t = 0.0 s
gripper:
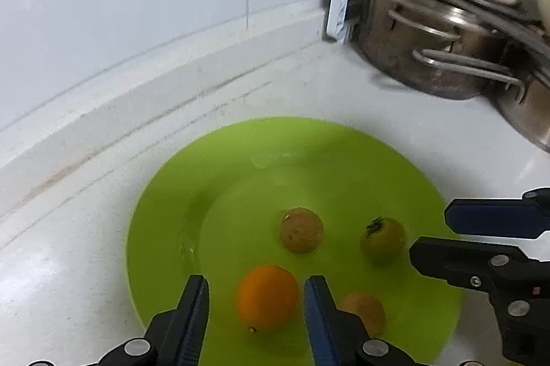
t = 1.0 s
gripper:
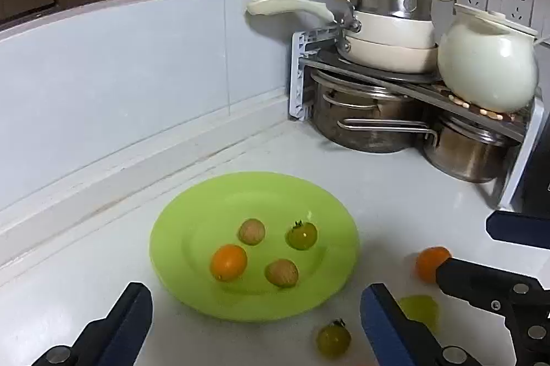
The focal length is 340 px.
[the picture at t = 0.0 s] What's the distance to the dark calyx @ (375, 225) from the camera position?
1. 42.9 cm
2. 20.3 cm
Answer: 2. 20.3 cm
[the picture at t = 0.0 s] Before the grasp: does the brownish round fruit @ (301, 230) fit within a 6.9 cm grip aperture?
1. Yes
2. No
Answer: 1. Yes
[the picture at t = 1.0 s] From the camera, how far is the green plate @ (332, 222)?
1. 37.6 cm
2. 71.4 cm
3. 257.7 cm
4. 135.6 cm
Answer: 1. 37.6 cm
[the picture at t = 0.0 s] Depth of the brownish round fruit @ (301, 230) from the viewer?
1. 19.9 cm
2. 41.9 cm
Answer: 1. 19.9 cm
